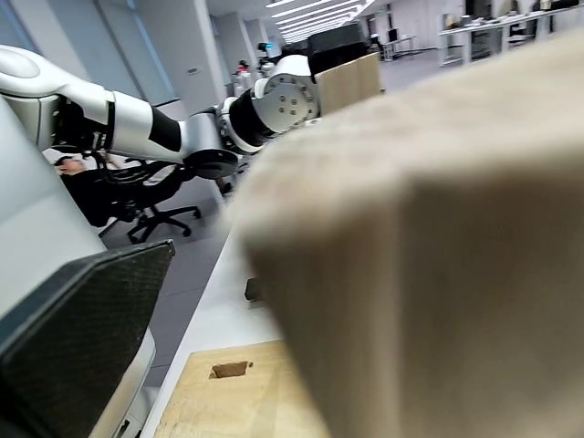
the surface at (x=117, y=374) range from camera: 6.8cm
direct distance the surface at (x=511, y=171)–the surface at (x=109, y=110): 37.7cm
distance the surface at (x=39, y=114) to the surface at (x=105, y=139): 5.8cm
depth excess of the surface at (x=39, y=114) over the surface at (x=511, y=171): 22.1cm
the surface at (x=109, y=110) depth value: 30.2cm
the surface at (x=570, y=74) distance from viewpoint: 5.6cm
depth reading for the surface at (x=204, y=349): 32.0cm
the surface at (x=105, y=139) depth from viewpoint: 31.1cm
